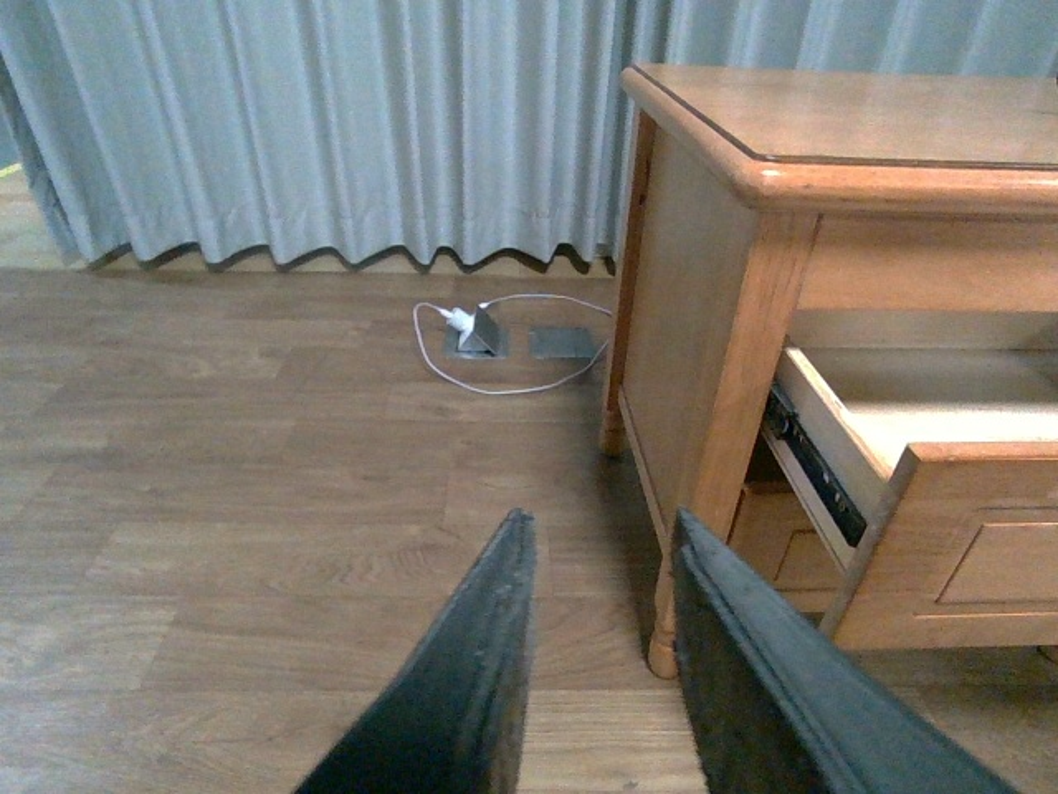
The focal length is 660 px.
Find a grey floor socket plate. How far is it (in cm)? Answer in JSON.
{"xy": [567, 341], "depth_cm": 125.8}
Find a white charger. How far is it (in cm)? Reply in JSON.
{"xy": [471, 325], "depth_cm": 122.3}
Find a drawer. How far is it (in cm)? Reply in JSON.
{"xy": [926, 452], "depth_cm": 29.5}
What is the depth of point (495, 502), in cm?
88.6
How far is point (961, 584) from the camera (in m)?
0.345
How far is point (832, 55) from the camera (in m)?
1.278
